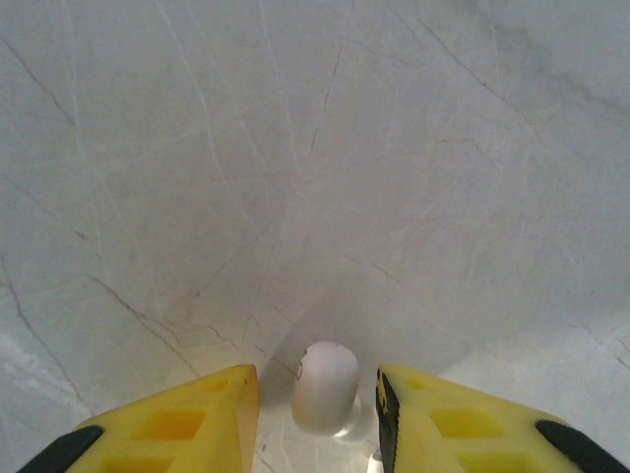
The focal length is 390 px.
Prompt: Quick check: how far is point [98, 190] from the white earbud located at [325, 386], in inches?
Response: 2.5 inches.

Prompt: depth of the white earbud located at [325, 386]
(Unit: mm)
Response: 86 millimeters.

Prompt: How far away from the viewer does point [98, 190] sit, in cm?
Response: 8.1 centimeters.

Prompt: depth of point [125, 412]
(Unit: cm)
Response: 6.8 centimeters.

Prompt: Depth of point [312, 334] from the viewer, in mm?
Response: 97 millimeters.

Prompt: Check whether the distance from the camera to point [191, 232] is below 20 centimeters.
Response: Yes.

